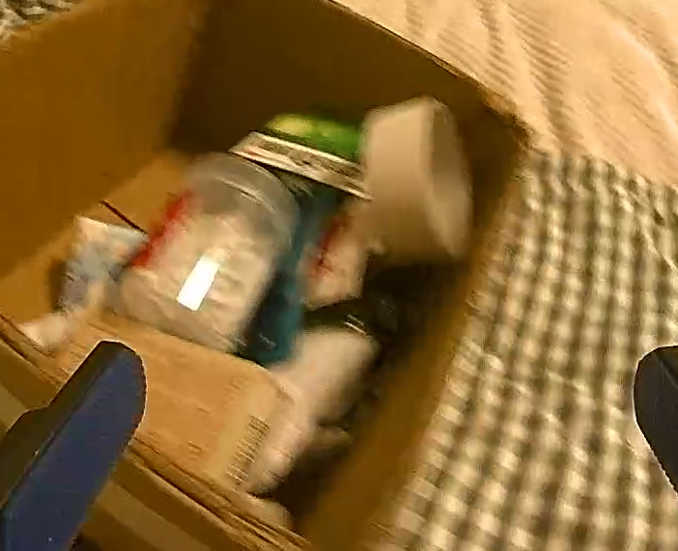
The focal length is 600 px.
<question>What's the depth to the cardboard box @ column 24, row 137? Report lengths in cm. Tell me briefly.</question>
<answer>The cardboard box @ column 24, row 137 appears at a camera distance of 26.2 centimetres.</answer>
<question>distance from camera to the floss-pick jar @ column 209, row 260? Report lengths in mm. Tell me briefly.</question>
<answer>Looking through the camera, the floss-pick jar @ column 209, row 260 is about 262 millimetres away.</answer>
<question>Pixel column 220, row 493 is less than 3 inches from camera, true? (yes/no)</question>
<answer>no</answer>
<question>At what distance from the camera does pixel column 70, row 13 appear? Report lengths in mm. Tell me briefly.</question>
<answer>Relative to the camera, pixel column 70, row 13 sits at a depth of 243 millimetres.</answer>
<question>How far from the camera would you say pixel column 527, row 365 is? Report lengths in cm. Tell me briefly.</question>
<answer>Pixel column 527, row 365 is at a depth of 34.7 centimetres.</answer>
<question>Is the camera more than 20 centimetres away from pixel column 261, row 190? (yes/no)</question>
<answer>yes</answer>
